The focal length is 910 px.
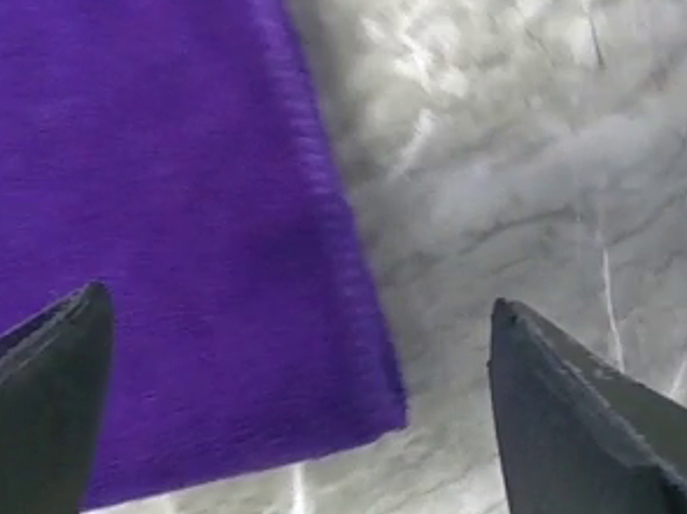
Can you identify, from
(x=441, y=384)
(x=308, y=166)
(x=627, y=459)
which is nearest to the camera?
(x=627, y=459)

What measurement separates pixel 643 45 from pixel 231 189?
93mm

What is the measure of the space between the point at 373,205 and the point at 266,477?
0.07 m

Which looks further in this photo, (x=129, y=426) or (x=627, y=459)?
(x=129, y=426)

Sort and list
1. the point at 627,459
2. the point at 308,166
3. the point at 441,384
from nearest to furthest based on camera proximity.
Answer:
the point at 627,459, the point at 308,166, the point at 441,384

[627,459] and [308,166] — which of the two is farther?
[308,166]

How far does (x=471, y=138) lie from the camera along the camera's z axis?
200 mm

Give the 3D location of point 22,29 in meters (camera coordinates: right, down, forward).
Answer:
(-0.067, -0.048, 0.187)

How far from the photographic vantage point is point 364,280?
0.19m

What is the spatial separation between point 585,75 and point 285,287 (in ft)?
0.26

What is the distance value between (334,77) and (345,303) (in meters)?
0.05

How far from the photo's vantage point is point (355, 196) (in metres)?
0.20

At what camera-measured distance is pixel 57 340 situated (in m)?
0.12

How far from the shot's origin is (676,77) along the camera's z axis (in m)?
0.19

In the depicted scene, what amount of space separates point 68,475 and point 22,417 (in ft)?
0.07

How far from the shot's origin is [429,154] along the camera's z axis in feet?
0.66

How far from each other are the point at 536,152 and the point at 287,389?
7.5 cm

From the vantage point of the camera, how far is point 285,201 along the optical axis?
19.2cm

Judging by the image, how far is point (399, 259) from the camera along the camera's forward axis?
8.17 inches

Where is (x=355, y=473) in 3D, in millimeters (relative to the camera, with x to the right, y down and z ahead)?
(3, 52, 221)

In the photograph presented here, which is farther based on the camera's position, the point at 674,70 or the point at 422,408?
the point at 422,408

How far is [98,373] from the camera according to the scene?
143 millimetres

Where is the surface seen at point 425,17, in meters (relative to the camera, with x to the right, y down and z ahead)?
(0.018, -0.052, 0.195)
